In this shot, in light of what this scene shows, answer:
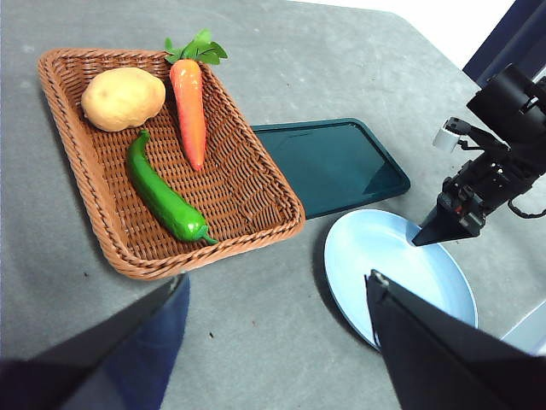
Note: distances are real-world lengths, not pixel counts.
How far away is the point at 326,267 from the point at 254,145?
15.9 cm

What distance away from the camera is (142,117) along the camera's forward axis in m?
0.44

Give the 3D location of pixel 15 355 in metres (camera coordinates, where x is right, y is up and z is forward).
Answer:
(-0.200, -0.114, 0.294)

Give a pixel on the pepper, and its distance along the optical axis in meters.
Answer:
(164, 199), 0.378 meters

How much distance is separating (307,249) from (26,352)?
0.28m

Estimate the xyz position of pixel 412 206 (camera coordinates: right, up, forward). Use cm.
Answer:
(20.1, -0.1, 58.6)

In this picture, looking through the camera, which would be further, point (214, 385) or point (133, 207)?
point (133, 207)

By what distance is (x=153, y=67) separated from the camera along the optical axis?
49.3 cm

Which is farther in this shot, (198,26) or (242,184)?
(198,26)

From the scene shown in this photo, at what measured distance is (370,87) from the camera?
77.7cm

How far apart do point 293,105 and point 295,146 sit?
0.352 ft

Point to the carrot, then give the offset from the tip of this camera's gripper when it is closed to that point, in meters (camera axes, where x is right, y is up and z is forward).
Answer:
(189, 106), offset (-0.107, 0.146, 0.331)

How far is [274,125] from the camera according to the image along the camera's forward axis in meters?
0.57

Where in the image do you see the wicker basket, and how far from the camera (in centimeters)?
[273,229], 37.7 centimeters

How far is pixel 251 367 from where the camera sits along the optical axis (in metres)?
0.35

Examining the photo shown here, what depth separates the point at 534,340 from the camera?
1.653ft

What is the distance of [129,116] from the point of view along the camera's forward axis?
426 millimetres

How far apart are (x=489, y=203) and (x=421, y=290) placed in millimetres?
130

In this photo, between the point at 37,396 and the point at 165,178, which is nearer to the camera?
the point at 37,396

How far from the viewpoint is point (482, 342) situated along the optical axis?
0.08 metres
